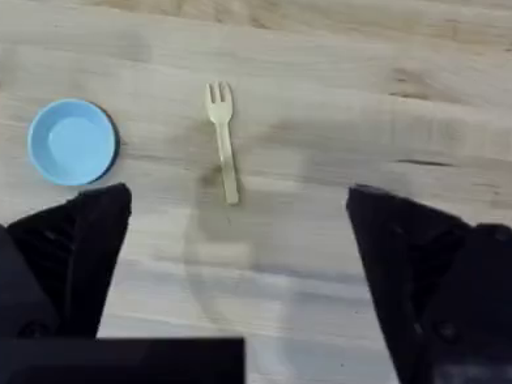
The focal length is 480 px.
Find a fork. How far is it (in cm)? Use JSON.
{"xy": [224, 140], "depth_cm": 43.9}
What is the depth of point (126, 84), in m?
0.44
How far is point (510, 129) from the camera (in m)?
0.44
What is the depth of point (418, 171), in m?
0.44
